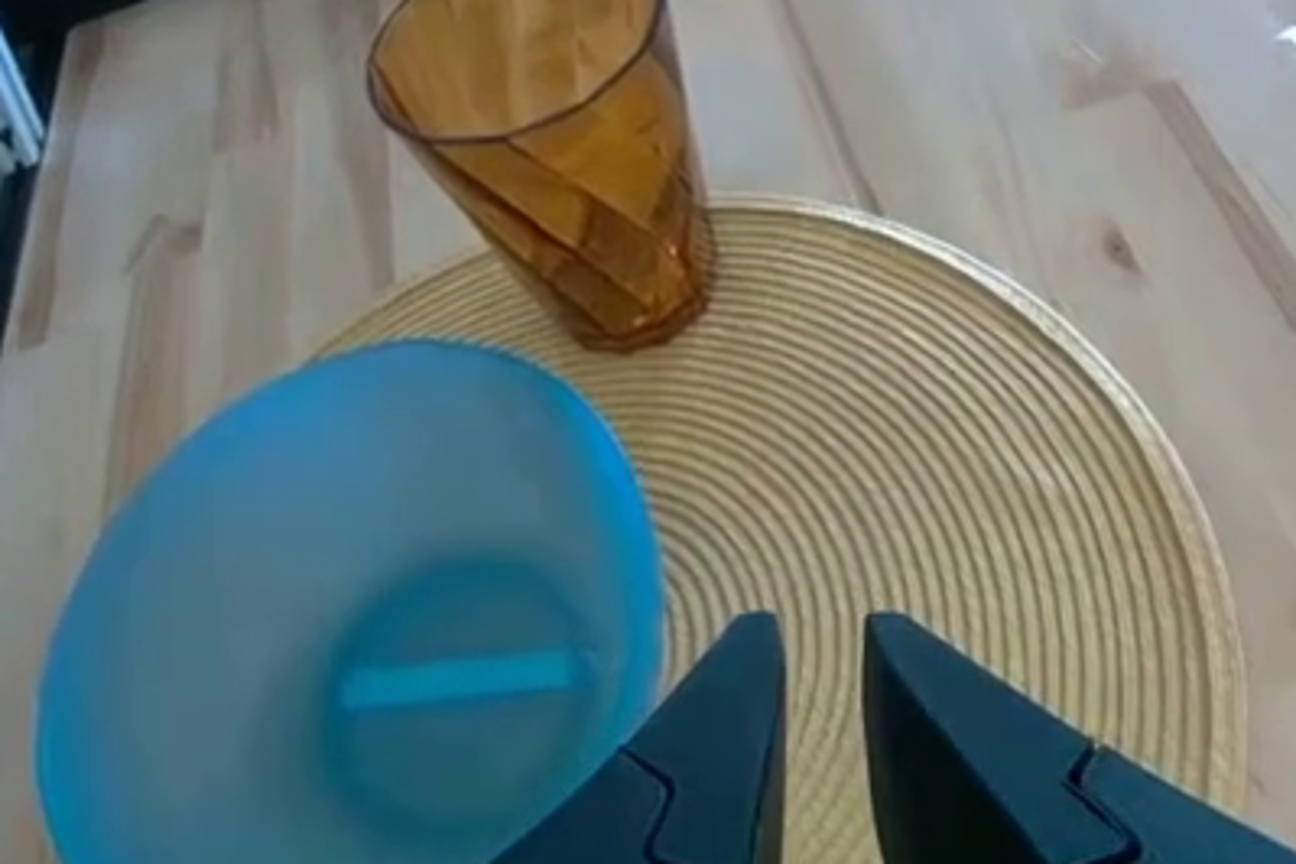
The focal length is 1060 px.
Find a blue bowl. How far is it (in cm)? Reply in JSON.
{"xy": [352, 657], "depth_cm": 33.6}
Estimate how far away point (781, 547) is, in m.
0.324
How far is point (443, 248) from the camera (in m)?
0.427
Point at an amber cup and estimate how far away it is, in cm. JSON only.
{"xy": [527, 76], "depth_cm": 34.0}
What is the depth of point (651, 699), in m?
0.252
